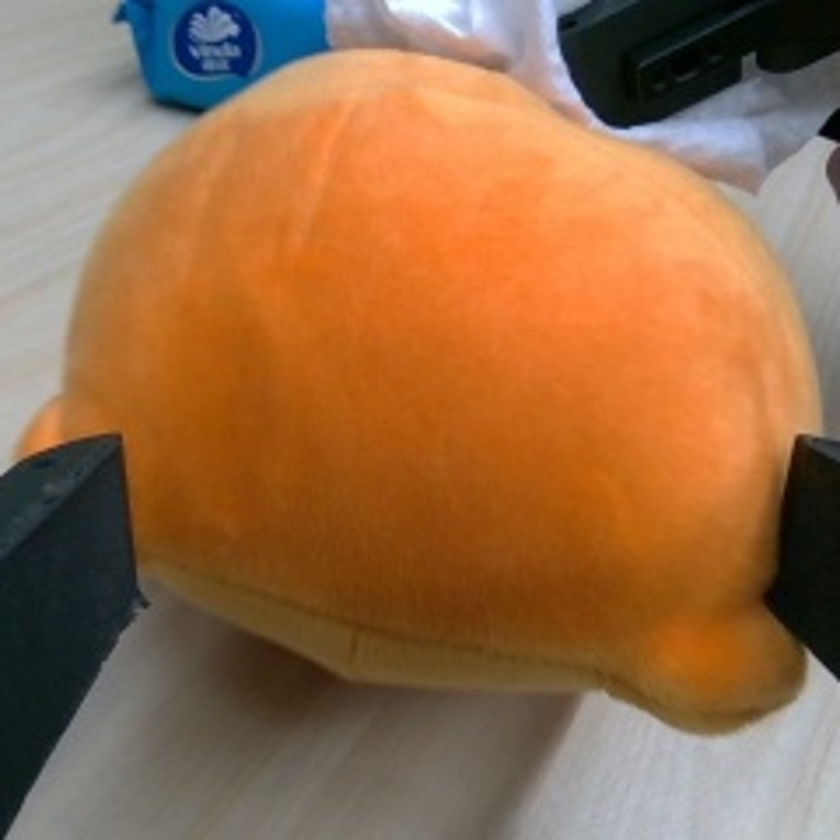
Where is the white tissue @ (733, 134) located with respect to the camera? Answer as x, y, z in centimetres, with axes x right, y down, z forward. (6.3, -5.2, 13.7)
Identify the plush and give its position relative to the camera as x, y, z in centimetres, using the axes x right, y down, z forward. (0.7, -0.8, 9.3)
